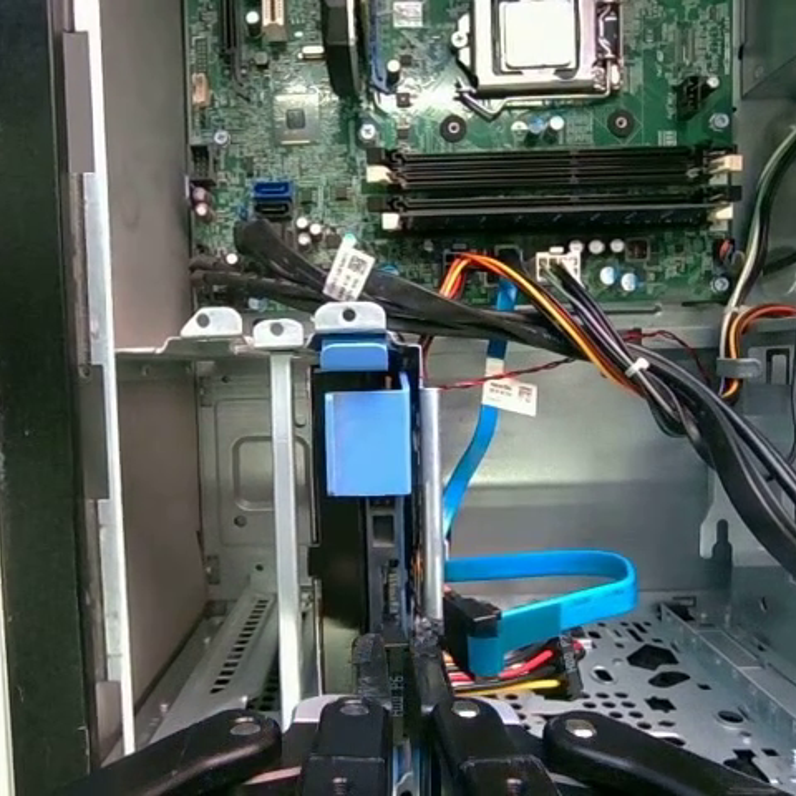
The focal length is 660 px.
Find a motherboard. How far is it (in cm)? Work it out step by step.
Location: (422, 131)
Edge pixels: (191, 151), (732, 151)
Apparent size = 732 - 191 = 541 px
Real size ≈ 23.4 cm
Depth = focal length · real size / apparent size = 660 · 23.4 / 541 = 28.5 cm
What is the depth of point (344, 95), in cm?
27.3
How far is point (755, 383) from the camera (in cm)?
26.3
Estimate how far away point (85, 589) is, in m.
0.153
